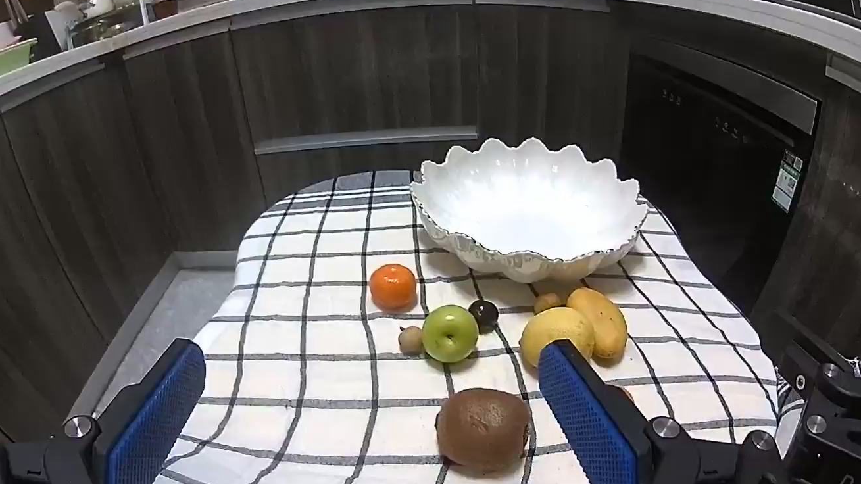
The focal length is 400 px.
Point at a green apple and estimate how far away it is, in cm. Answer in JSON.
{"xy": [450, 331], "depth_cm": 31.7}
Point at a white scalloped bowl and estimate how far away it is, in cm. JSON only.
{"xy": [531, 212], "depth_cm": 51.9}
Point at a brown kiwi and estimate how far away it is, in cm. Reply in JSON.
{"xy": [483, 425], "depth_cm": 22.6}
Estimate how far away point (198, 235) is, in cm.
122.3
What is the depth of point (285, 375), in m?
0.34
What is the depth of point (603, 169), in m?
0.48
